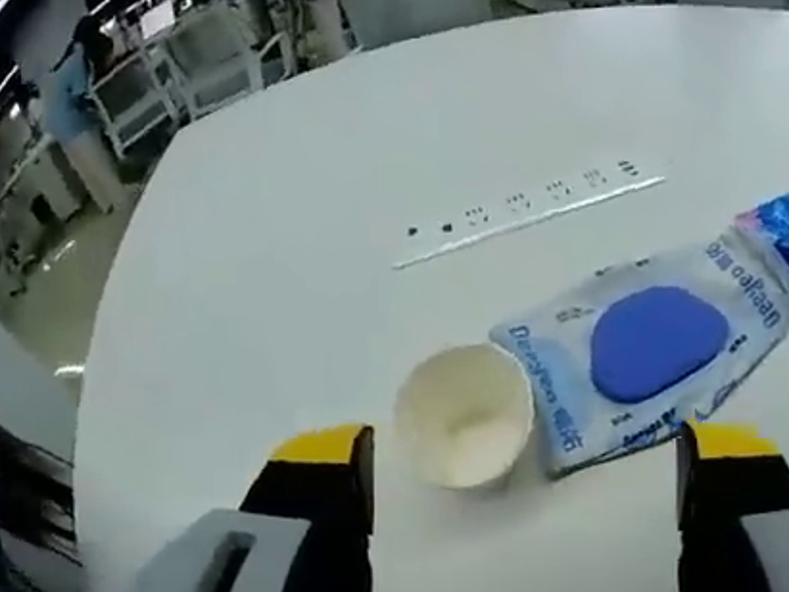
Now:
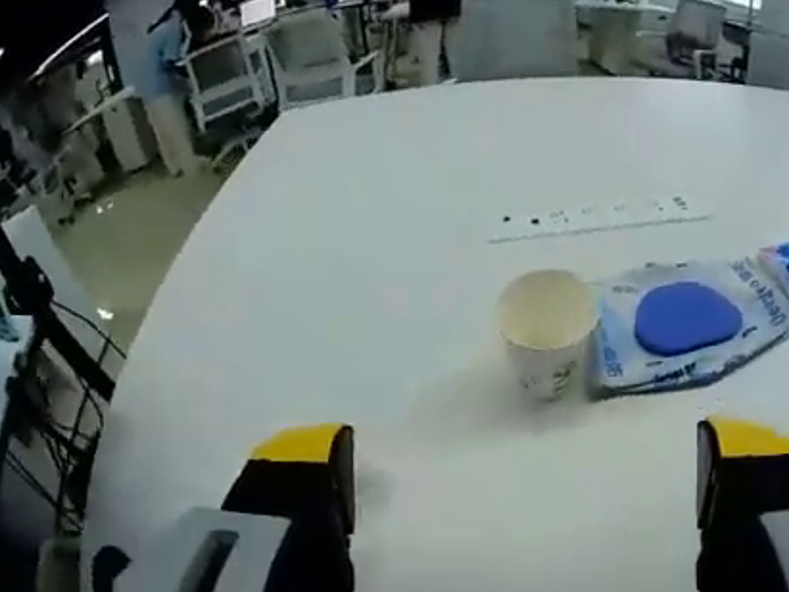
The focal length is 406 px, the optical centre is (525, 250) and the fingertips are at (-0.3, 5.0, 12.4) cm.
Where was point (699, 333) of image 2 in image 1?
[676, 360]
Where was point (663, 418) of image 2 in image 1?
[639, 482]
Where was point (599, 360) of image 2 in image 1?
[551, 432]
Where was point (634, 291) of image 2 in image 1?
[585, 314]
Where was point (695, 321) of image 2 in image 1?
[669, 344]
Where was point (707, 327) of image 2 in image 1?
[685, 349]
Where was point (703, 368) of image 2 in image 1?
[686, 410]
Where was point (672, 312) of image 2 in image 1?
[639, 337]
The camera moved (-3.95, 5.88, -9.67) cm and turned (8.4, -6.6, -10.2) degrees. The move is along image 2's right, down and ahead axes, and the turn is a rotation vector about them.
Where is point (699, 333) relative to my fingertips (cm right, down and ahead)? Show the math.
Match in image 1: (676, 360)
Lens distortion: large, but it mostly cancels out here
Corrected for the turn = (676, 360) rotated by (-8.4, 6.6, 10.2) degrees = (712, 467)
Shift in y = 467 - 333 = 134 px
Pixels from centre = 467 - 250 = 217 px
Depth = (focal length * move down - pixels from centre * move ahead) / shift = (406 * 5.88 - 217 * (-9.67)) / 134 = (2387.28 - (-2098.39)) / 134 = 4485.67 / 134 = 33.5 cm
Right of the camera ~ 15.6 cm
Down from the camera ~ 7.4 cm
From the fingertips = (right, down, depth) - fingertips = (15.6, 7.4, 33.5) - (-0.3, 5.0, 12.4) = (15.9, 2.4, 21.1) cm
Is that point where the fingertips would close? no
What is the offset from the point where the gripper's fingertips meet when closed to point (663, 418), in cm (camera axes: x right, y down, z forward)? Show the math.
Match in image 1: (639, 482)
Lens distortion: too large to triangulate
Estimated depth ~ 27.9 cm
Right of the camera ~ 10.5 cm
Down from the camera ~ 12.8 cm
From the fingertips = (right, down, depth) - fingertips = (10.5, 12.8, 27.9) - (-0.3, 5.0, 12.4) = (10.8, 7.8, 15.5) cm
Is that point where the fingertips would close? no
